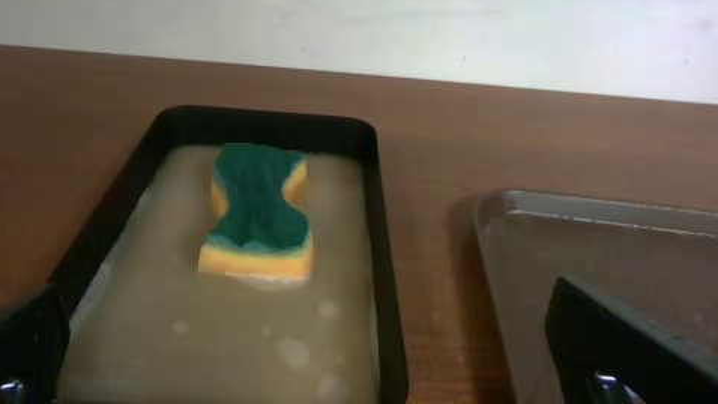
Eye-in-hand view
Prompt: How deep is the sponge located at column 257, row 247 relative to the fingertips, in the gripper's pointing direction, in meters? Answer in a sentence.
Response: The approach-axis offset between the TCP and the sponge located at column 257, row 247 is 0.170 m.

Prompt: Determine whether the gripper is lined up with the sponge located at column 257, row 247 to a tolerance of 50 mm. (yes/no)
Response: no

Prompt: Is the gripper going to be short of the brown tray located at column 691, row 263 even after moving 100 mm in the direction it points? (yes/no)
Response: yes

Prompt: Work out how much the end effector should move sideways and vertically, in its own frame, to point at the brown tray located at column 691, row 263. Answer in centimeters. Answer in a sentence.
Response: The in-plane displacement from the gripper axis to the brown tray located at column 691, row 263 amounts to 28.0 cm to the right and 16.8 cm down.

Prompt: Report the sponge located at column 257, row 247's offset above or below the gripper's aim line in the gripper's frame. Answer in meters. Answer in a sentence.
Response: The TCP, moving up or down in the gripper's frame to center on the sponge located at column 257, row 247, needs to go 0.123 m down.

